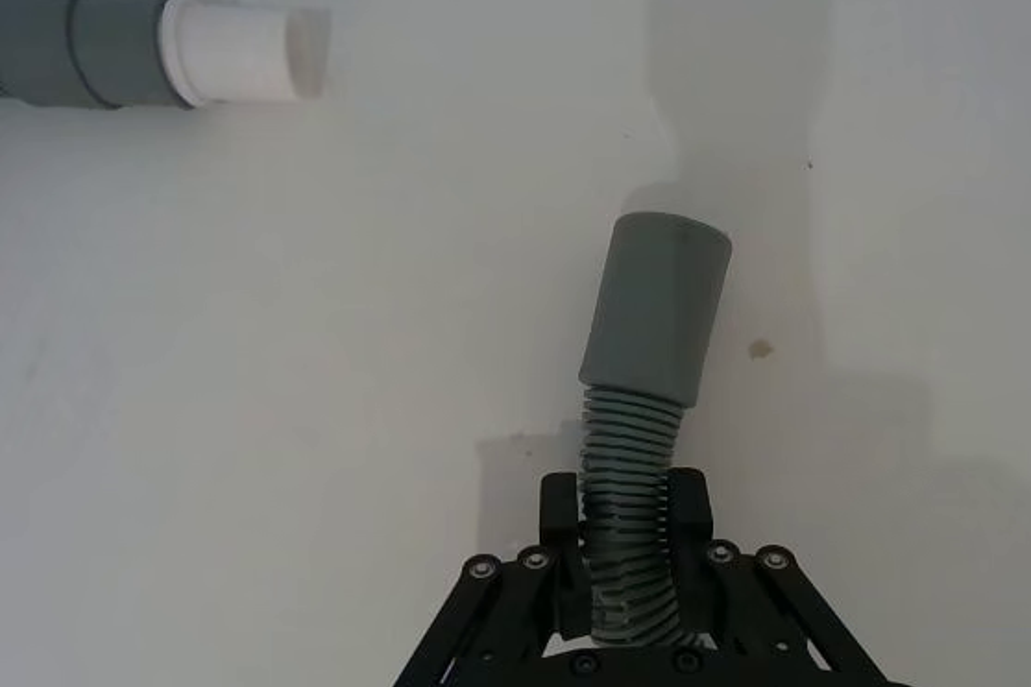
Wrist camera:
Question: Check whether the grey socket measures more than 0.017 m from side to side.
Answer: yes

Question: How long is the grey socket in actual size, in meters? Tell me briefly.
Answer: 0.042 m end to end.

Question: How far does the grey socket lie from the point of view of this shot, in meters? Answer in a sentence.
Answer: It's roughly 0.170 m from the lens.

